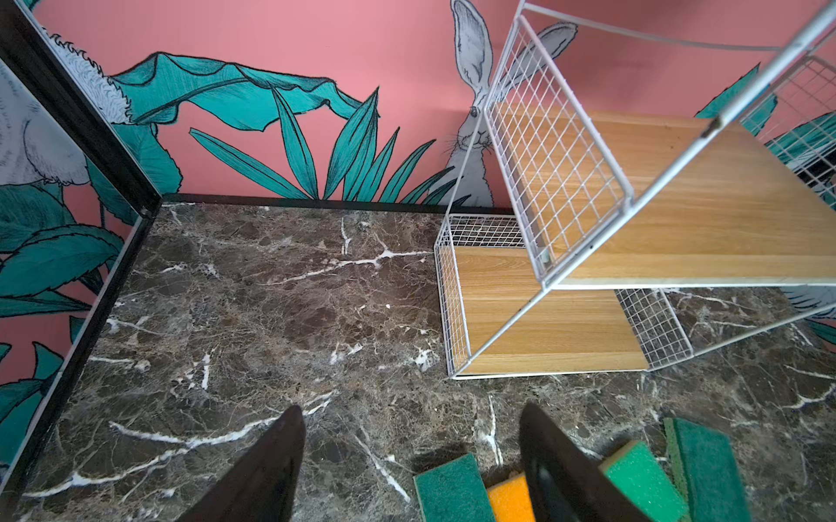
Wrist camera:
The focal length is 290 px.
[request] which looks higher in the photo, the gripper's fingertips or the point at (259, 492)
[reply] the gripper's fingertips
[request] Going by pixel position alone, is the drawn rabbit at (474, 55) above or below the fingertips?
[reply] above
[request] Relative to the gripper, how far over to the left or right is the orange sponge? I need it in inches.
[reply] 4.3 inches right
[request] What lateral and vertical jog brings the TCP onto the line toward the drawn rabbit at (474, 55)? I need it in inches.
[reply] 3.5 inches right; 5.1 inches up
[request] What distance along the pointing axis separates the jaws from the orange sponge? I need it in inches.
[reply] 4.2 inches
